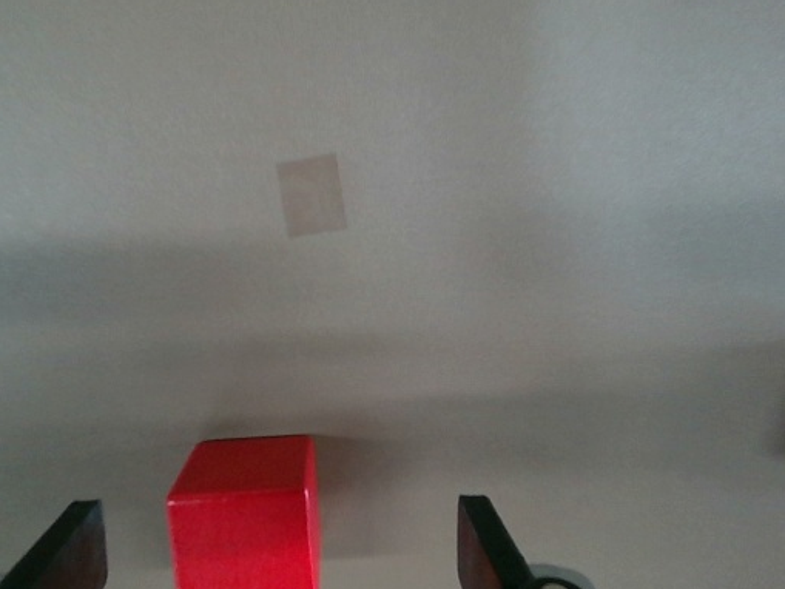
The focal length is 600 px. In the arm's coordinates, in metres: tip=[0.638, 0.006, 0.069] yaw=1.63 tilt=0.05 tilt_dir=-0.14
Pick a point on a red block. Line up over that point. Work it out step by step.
Red block: pixel (244, 494)
Going straight down, the gripper lands at: (299, 409)
Gap right in the image: about -0.017 m
Gap up in the image: about -0.013 m
Image right, in the arm's axes = (cos(yaw), sin(yaw)) = (cos(1.63), sin(1.63)) = (-0.059, 0.998)
Image up, in the arm's axes = (-sin(yaw), cos(yaw)) = (-0.998, -0.059)
Move = gap right * image right + gap up * image up = -0.017 * (-0.059, 0.998) + (-0.013) * (-0.998, -0.059) = (0.014, -0.016) m
Target = tip + move = (0.638, 0.006) + (0.014, -0.016) = (0.652, -0.010) m
Length of the move = sqrt(0.014^2 + (-0.016)^2) = 0.021 m
Lined up before the move (within 0.02 m)? 0.021 >= 0.02, so no
